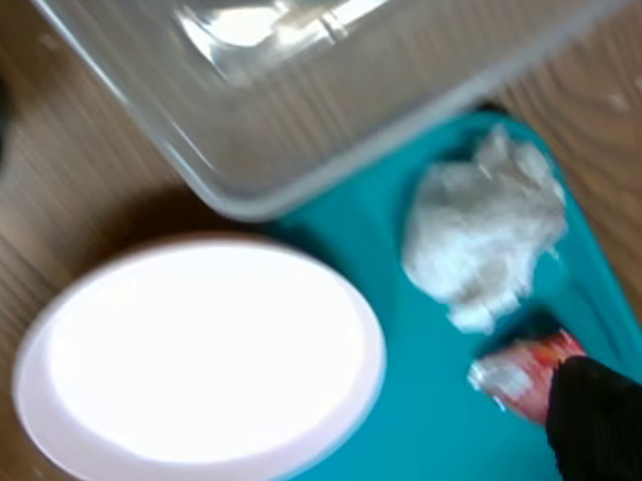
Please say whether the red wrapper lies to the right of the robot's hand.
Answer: yep
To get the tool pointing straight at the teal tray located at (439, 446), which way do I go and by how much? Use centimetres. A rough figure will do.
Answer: right by 12cm, down by 27cm
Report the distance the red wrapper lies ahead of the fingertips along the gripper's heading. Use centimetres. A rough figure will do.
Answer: around 20cm
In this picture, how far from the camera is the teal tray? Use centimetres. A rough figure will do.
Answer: around 40cm
